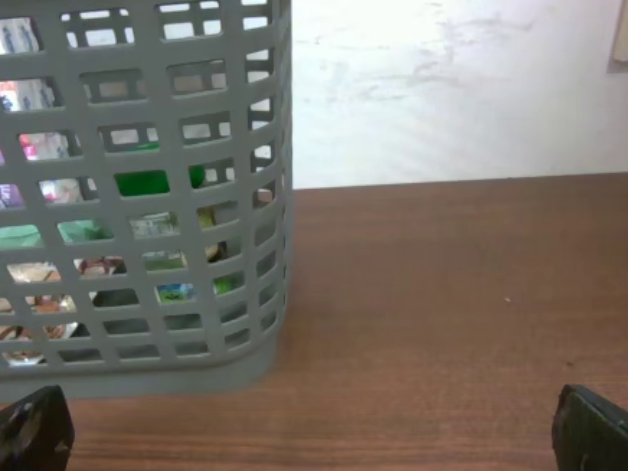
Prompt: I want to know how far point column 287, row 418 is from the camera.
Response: About 29.9 centimetres

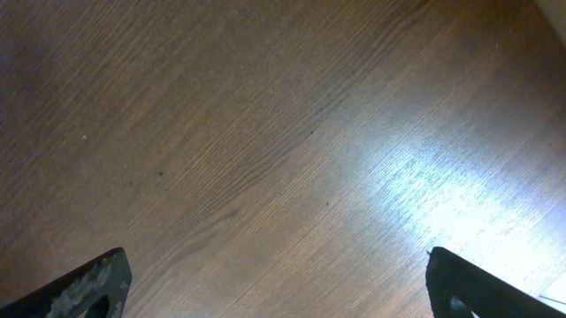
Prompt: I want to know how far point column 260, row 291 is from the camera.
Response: About 32.3 centimetres

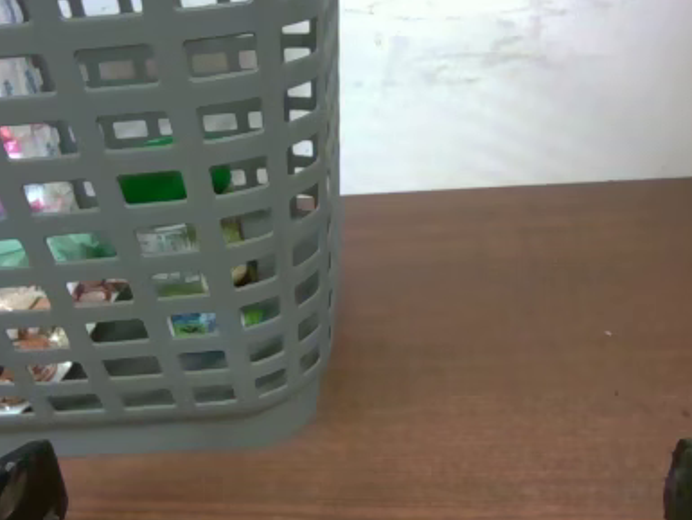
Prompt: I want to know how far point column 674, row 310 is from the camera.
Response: About 39.7 centimetres

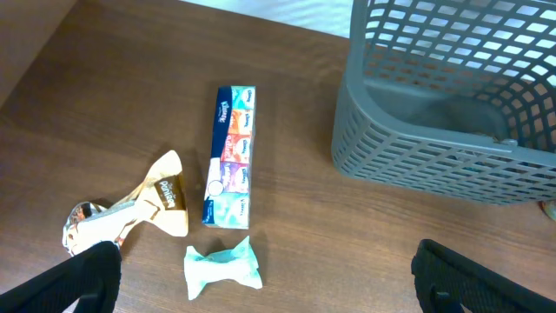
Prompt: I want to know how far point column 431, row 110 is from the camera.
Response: About 60.3 centimetres

